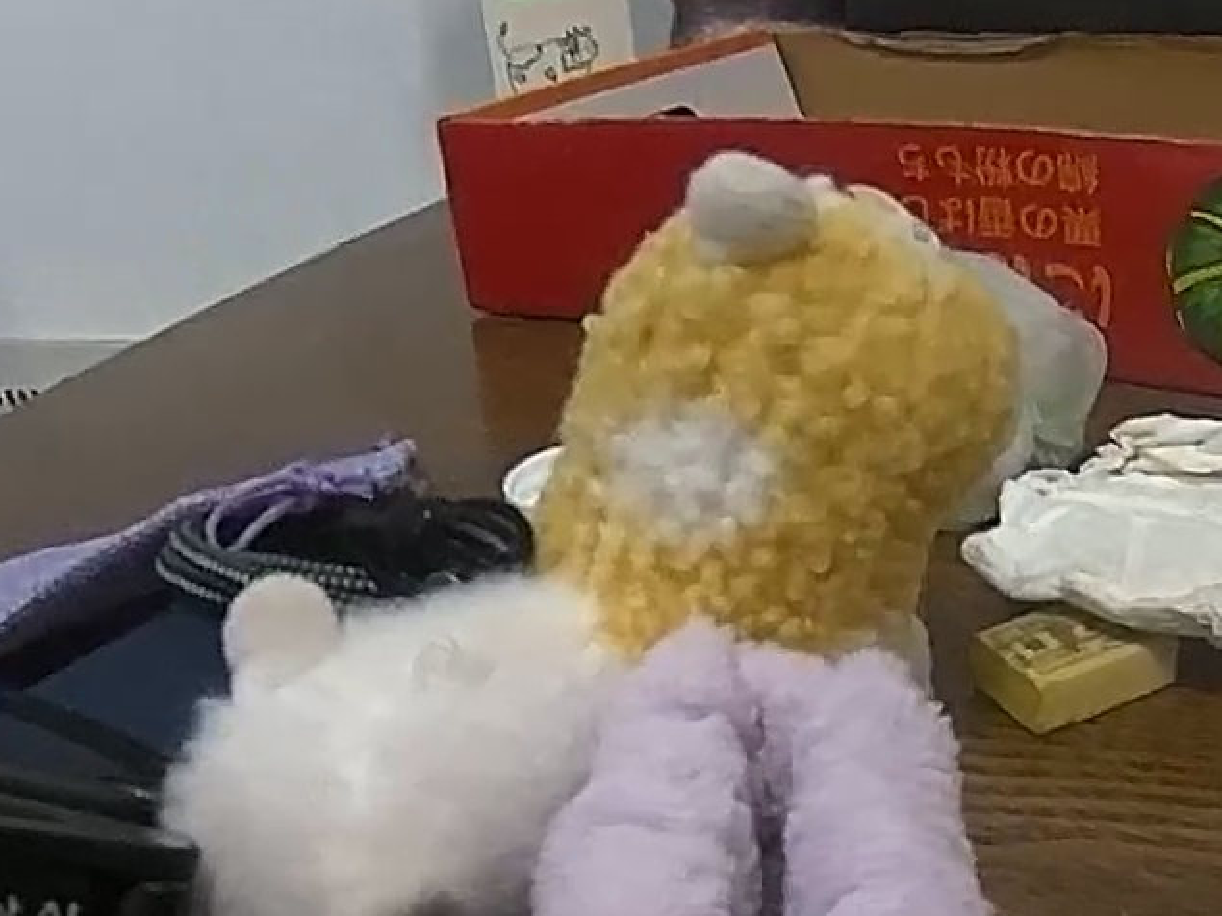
**Need the closer of the white cloth at (x=1205, y=526) and the white plush at (x=372, y=788) to the camera. Return JSON.**
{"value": "white plush"}

**Give the depth of the yellow plush at (x=799, y=380) relative to the camera. (Unit: m) Return JSON.**
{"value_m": 0.166}

**Planning a pinch grasp on the yellow plush at (x=799, y=380): how wide is it, in m? Return JSON.**
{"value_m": 0.051}

**Estimate the camera's range to the small yellow block at (x=1045, y=666). (Unit: m) Return JSON.**
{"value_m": 0.240}

